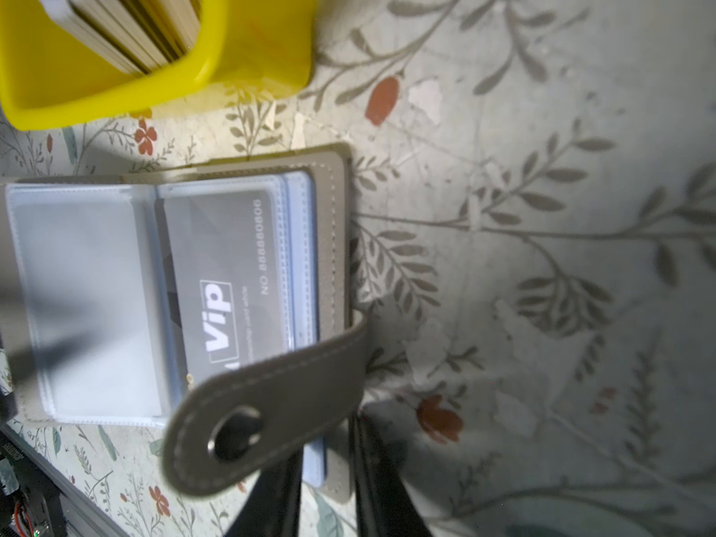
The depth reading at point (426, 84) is 71 mm.
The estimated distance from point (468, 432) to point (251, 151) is 100 mm.
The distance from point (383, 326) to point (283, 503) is 45 mm.
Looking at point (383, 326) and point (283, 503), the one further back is point (383, 326).
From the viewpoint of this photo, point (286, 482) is 67 mm away.
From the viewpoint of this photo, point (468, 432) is 83 mm away.
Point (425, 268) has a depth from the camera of 79 mm.
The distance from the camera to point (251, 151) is 95 mm.
